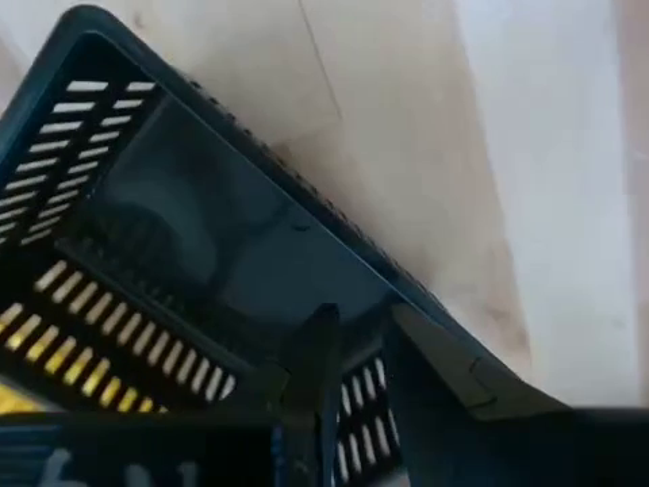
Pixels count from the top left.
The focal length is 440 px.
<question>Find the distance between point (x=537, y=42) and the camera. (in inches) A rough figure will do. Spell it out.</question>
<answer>Five inches.</answer>
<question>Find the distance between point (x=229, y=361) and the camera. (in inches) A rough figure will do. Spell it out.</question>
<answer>Eight inches.</answer>
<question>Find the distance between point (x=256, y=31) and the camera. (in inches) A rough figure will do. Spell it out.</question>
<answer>Five inches.</answer>
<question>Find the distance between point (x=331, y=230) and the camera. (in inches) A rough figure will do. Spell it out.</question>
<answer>Four inches.</answer>
